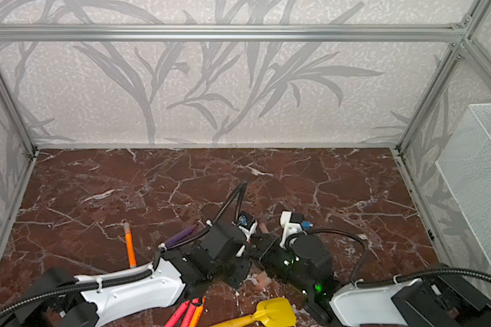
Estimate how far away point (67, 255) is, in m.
0.997
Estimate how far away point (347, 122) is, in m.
1.225
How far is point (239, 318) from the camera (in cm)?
87.9
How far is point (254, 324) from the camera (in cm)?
87.6
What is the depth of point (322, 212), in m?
1.086
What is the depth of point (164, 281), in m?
0.586
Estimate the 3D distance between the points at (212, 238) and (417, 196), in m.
0.789
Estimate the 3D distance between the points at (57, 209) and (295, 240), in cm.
67.9
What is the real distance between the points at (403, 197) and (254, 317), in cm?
58.8
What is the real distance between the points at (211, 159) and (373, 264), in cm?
53.5
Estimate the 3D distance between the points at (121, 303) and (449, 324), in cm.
40.8
